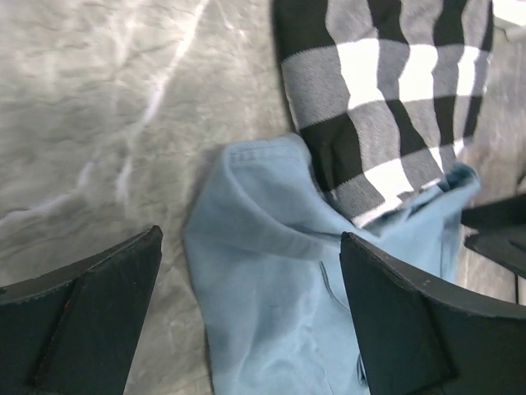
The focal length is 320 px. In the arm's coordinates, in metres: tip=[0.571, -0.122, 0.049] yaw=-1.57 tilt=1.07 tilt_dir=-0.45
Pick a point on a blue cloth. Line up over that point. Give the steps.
Blue cloth: pixel (261, 234)
Spot straight below the gripper: (227, 235)
Offset right in the picture ≈ 0.016 m
Offset up in the picture ≈ 0.000 m
Picture right, in the arm's axes = (cos(yaw), sin(yaw)) = (cos(-1.57), sin(-1.57)) = (0.001, -1.000)
Picture up, in the arm's axes = (-sin(yaw), cos(yaw)) = (1.000, 0.001)
Move = offset right × picture right + offset up × picture up = 0.016 × (0.001, -1.000) + 0.000 × (1.000, 0.001) = (0.000, -0.016) m
Target = tip + move = (0.571, -0.122) + (0.000, -0.016) = (0.571, -0.138) m
Length of the move = √(0.000² + (-0.016)²) = 0.016 m
Lined up to begin with (within 0.02 m)? 0.016 < 0.02, so yes
